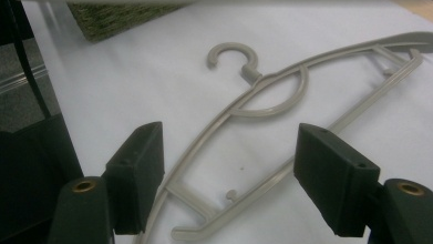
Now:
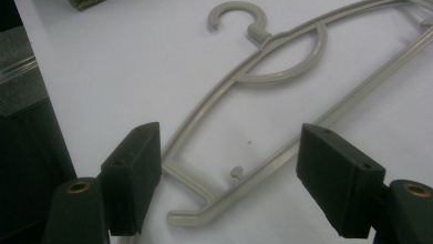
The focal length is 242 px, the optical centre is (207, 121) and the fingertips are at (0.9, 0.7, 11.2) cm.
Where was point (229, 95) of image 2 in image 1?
[225, 127]
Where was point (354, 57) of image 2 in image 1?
[331, 96]
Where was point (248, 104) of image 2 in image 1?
[242, 136]
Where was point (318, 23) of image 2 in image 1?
[301, 66]
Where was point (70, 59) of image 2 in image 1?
[83, 87]
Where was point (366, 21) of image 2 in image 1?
[341, 66]
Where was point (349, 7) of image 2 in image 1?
[327, 53]
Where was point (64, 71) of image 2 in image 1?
[78, 98]
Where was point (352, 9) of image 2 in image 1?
[330, 55]
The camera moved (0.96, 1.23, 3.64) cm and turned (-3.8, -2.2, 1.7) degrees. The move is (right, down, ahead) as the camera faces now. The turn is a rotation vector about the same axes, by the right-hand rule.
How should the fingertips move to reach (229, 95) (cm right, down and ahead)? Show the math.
In image 1: (225, 127)
Lens distortion: small
Without the rotation = (225, 127) rotated by (3.8, 2.2, -1.7) degrees = (234, 110)
Disparity in y = 110 - 95 = 15 px
Pixels from centre = 110 - 121 = -11 px
Depth = (focal length * move down - pixels from centre * move ahead) / disparity = (242 * 1.23 - (-11) * 3.64) / 15 = (297.66 - (-40.04)) / 15 = 337.7 / 15 = 22.5 cm
Right of the camera = (x - centre x) * depth / focal length = (229 - 207) * 22.5 / 242 = 2.0 cm
Down from the camera = (y - centre y) * depth / focal length = (95 - 121) * 22.5 / 242 = -2.4 cm
Offset = (right, down, depth) - fingertips = (2.0, -2.4, 22.5) - (0.9, 0.7, 11.2) = (1.1, -3.1, 11.3) cm
Would closing now pinch that exact spot? no
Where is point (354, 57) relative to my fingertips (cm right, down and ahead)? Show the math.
In image 1: (331, 96)
Lens distortion: small, but the shift is too small to rely on once the turn is undone
Depth by eye ~ 23.9 cm
Right of the camera ~ 14.7 cm
Down from the camera ~ -6.5 cm
Offset = (right, down, depth) - fingertips = (14.7, -6.5, 23.9) - (0.9, 0.7, 11.2) = (13.8, -7.2, 12.7) cm
Would closing now pinch that exact spot? no
